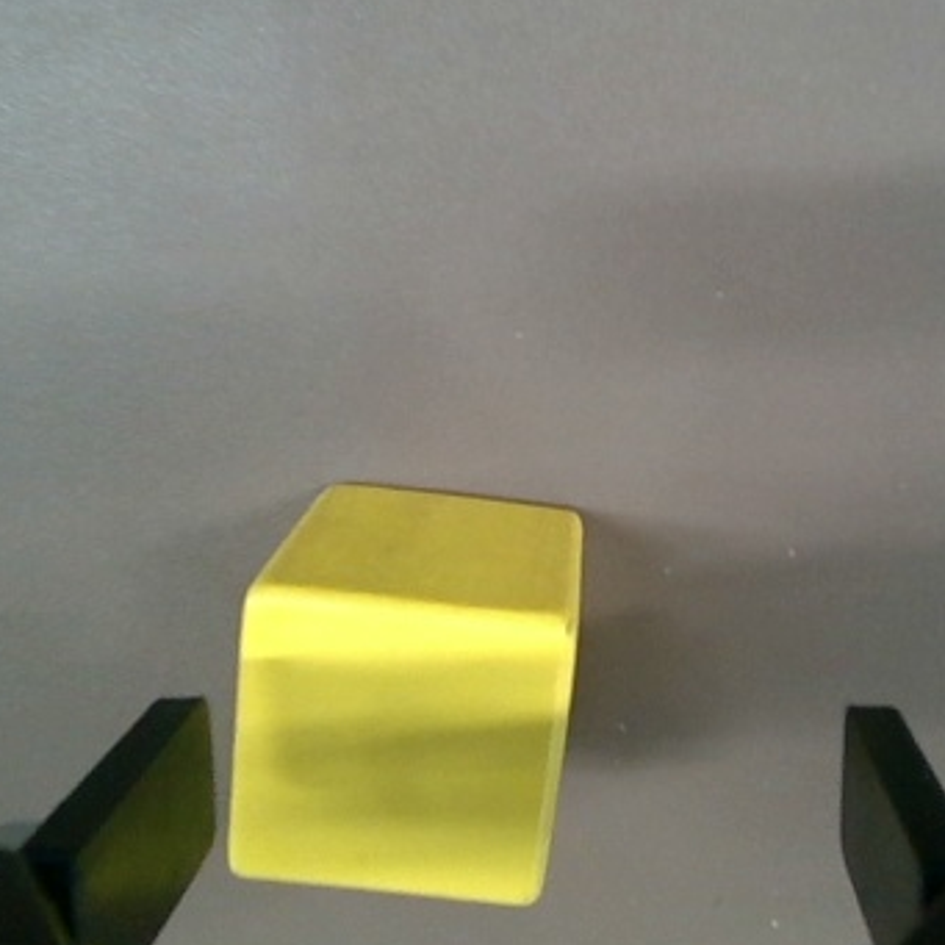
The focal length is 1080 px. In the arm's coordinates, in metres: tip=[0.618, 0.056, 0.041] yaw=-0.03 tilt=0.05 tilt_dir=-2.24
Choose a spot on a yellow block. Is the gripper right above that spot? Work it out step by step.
Yellow block: at (408, 655)
Where the gripper would land: (537, 732)
Offset right in the picture ≈ -0.018 m
Offset up in the picture ≈ 0.013 m
Picture right, in the arm's axes = (cos(yaw), sin(yaw)) = (cos(-0.03), sin(-0.03)) = (1.000, -0.030)
Picture up, in the arm's axes = (-sin(yaw), cos(yaw)) = (0.030, 1.000)
Move = offset right × picture right + offset up × picture up = -0.018 × (1.000, -0.030) + 0.013 × (0.030, 1.000) = (-0.018, 0.014) m
New position = tip + move = (0.618, 0.056) + (-0.018, 0.014) = (0.600, 0.070) m
Distance to move = √((-0.018)² + 0.014²) = 0.023 m
Lined up (within 0.02 m)? 0.023 ≥ 0.02, so no
